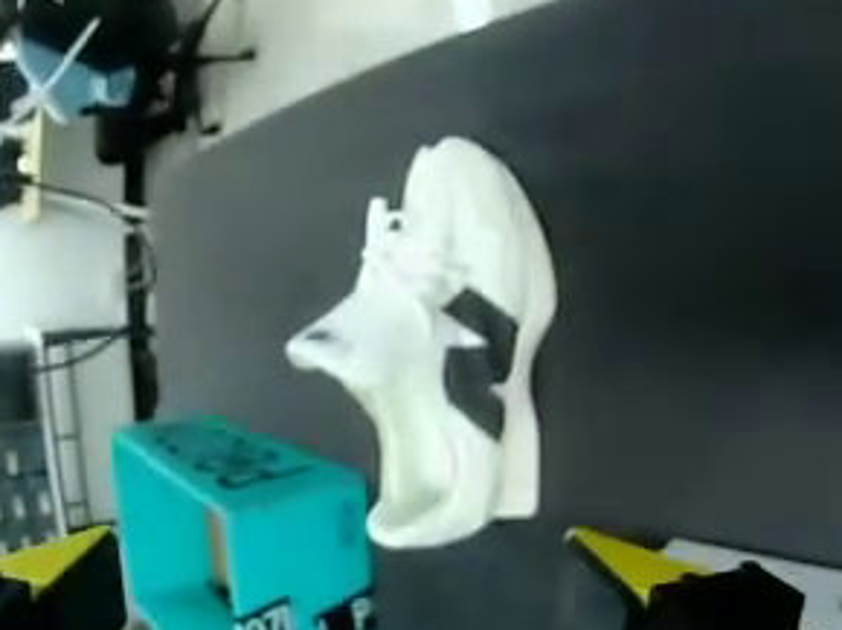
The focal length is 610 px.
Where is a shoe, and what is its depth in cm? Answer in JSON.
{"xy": [442, 320], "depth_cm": 40.0}
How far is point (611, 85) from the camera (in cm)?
36.1
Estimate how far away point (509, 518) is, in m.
0.452
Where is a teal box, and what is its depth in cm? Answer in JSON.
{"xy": [242, 532], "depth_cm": 51.0}
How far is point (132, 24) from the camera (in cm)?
206.7
